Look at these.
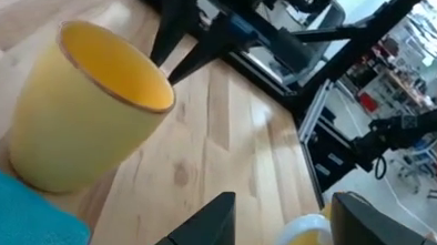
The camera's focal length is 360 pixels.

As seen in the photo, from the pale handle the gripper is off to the left.
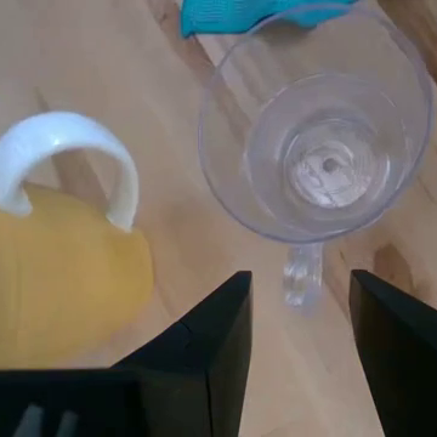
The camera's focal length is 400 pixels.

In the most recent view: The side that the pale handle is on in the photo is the right.
